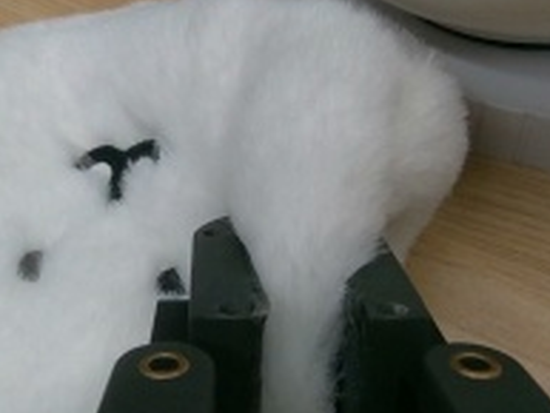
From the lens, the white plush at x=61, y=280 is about 97 millimeters away.
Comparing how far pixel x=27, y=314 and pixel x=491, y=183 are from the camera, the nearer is pixel x=27, y=314.
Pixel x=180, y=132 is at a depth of 104 millimeters.
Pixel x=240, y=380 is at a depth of 73 millimeters.
